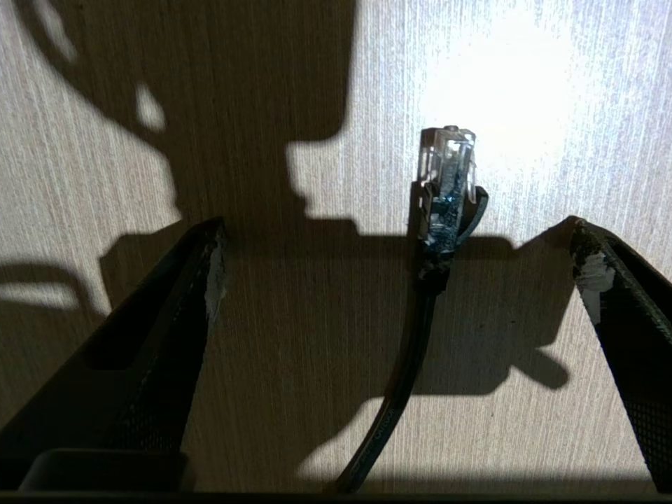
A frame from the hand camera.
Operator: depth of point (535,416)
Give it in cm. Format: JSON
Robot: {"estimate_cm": 14.0}
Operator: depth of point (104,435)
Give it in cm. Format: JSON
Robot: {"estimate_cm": 6.4}
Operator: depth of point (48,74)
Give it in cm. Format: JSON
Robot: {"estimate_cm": 10.8}
